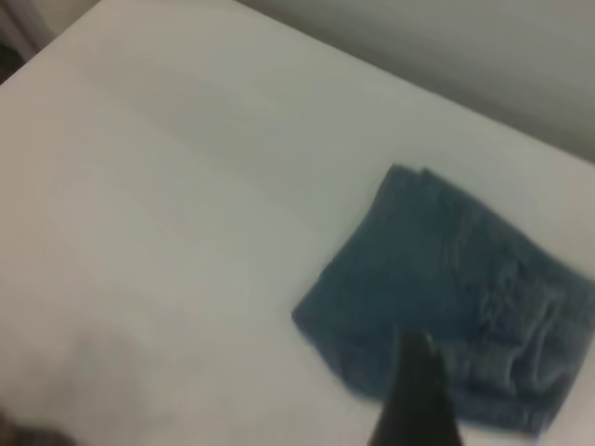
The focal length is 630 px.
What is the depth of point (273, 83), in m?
0.845
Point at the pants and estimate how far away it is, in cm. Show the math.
Pixel: (447, 290)
Endpoints: (342, 247), (566, 397)
Apparent span = √((566 - 342)² + (397 - 247)²) = 270 px
True span ≈ 26.2 cm
Depth = focal length · true span / apparent span = 630 · 26.2 / 270 = 61.1 cm
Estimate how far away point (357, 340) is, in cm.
63.2
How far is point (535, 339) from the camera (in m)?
0.586
